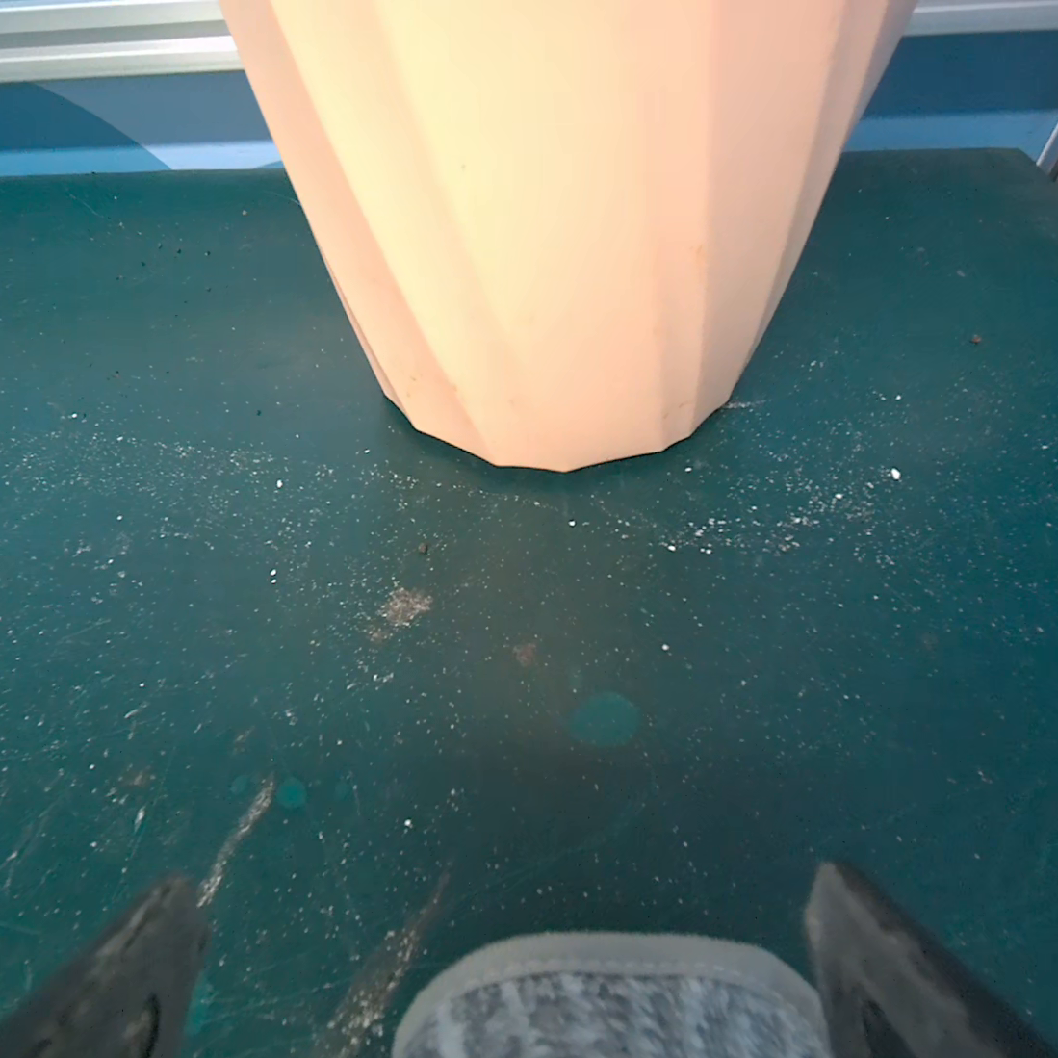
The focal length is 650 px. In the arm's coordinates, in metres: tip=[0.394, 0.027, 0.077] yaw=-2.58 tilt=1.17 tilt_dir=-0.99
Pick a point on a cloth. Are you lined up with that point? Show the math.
Cloth: pixel (606, 1052)
Where the gripper would land if lowered vertically: (519, 967)
Gap right in the image ≈ 0.015 m
Gap up in the image ≈ -0.012 m
Image right, in the arm's axes = (cos(yaw), sin(yaw)) = (cos(-2.58), sin(-2.58)) = (-0.846, -0.533)
Image up, in the arm's axes = (-sin(yaw), cos(yaw)) = (0.533, -0.846)
Move = gap right × image right + gap up × image up = 0.015 × (-0.846, -0.533) + (-0.012) × (0.533, -0.846) = (-0.019, 0.002) m
Goal = tip + move = (0.394, 0.027) + (-0.019, 0.002) = (0.375, 0.029) m
Distance to move = √((-0.019)² + 0.002²) = 0.019 m
Lined up (within 0.02 m)? 0.019 < 0.02, so yes
